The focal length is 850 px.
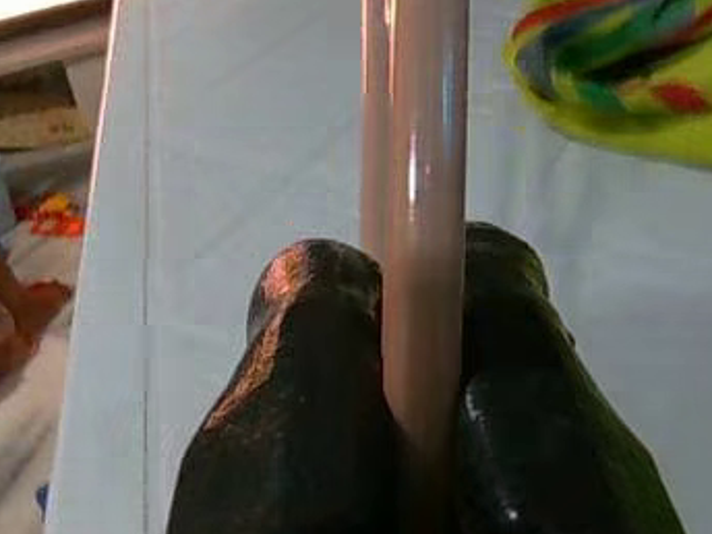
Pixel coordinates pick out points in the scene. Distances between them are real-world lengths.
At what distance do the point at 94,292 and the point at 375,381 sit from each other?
0.27 metres

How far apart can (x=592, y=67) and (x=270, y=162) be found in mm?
151

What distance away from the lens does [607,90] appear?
34.0cm

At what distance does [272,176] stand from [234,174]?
1.9 centimetres

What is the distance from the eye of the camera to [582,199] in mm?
332

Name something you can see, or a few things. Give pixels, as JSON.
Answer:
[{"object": "thin hanger", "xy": [414, 40]}]

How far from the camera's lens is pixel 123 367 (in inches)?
10.96

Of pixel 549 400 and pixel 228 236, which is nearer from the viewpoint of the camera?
pixel 549 400

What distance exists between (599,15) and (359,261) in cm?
29.8

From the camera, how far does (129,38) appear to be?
599mm

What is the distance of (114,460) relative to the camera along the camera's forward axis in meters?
0.24

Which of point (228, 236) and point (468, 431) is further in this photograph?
point (228, 236)

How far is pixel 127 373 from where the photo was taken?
27.6 cm

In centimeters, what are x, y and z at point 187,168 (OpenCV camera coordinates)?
(-8.1, -4.7, 40.0)

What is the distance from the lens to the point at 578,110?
1.186 ft

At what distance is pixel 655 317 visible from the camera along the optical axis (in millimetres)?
269

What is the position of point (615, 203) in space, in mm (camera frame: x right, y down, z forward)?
(101, -25, 328)

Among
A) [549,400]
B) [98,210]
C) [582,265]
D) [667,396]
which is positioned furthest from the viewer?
[98,210]
